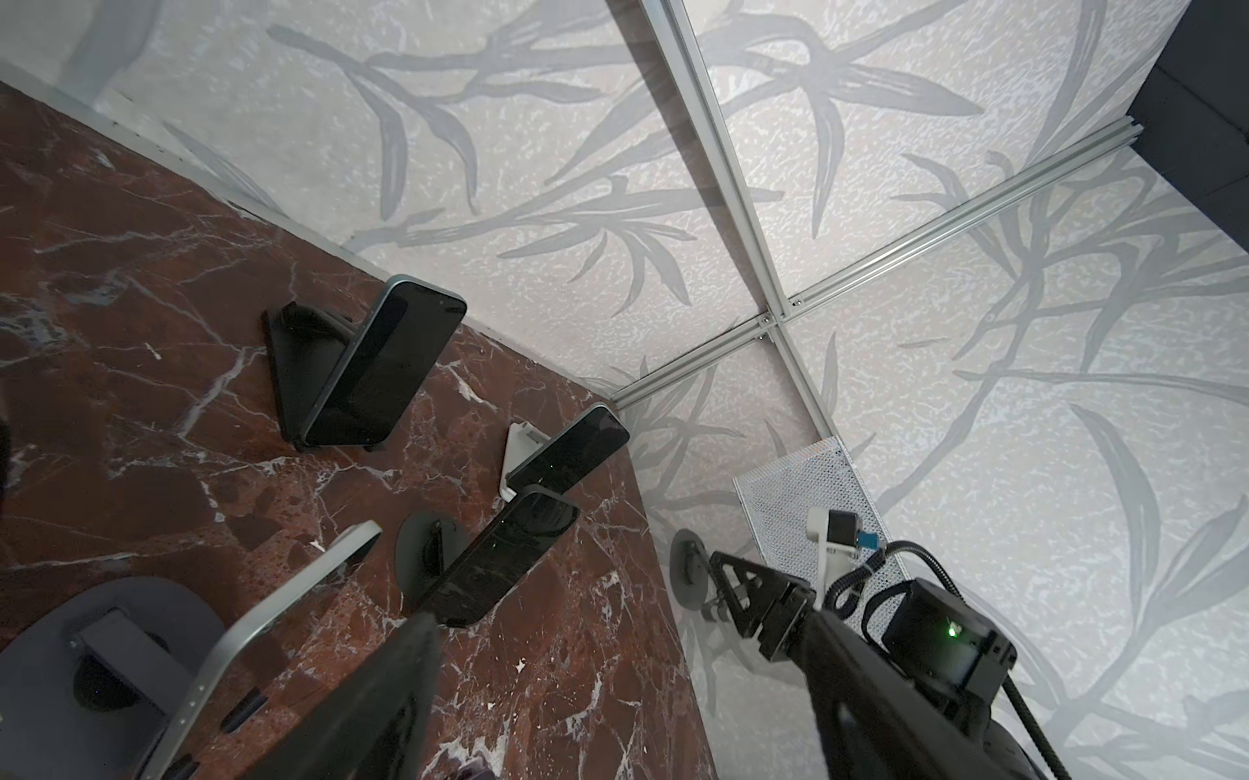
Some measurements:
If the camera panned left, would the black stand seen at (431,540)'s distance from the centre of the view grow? no
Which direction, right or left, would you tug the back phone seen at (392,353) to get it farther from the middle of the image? left
